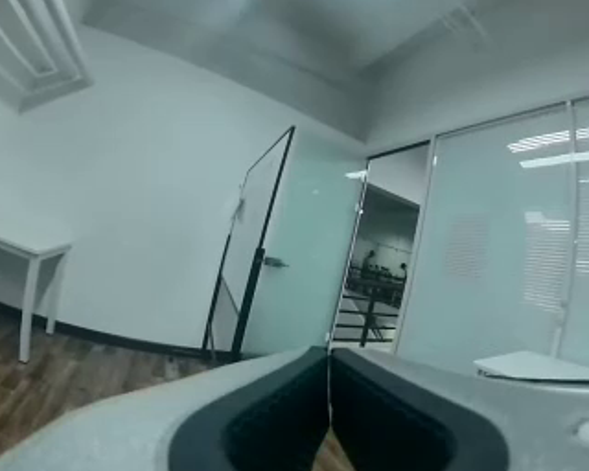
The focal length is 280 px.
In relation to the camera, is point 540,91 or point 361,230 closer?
point 540,91

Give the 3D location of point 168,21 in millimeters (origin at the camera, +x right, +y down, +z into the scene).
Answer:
(-1306, -2075, 2212)

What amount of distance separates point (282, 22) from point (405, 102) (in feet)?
5.468

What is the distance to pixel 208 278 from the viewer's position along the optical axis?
2452mm

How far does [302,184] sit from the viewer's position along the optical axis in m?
2.743

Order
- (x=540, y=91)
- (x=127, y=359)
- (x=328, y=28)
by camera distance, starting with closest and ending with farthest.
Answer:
(x=540, y=91), (x=127, y=359), (x=328, y=28)

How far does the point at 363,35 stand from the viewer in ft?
8.360

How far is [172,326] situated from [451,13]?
150.37 inches

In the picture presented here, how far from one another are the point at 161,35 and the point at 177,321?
2664mm

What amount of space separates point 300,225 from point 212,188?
910mm

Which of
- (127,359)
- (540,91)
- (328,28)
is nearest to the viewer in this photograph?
(540,91)

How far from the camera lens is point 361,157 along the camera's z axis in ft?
9.891

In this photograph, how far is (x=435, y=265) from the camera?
193.8 cm

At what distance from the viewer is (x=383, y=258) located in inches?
122.05

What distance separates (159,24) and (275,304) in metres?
2.976

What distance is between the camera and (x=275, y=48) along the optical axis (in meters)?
2.646

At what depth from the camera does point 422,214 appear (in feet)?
7.061

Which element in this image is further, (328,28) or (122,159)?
(328,28)

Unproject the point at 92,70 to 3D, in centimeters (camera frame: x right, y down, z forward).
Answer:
(-180.4, -138.7, 194.9)

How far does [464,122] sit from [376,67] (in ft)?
5.790

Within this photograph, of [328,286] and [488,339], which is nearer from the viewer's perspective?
[488,339]

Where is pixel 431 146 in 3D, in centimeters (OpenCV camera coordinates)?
(120.1, -78.5, 218.5)

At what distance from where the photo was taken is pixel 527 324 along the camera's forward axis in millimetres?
1243
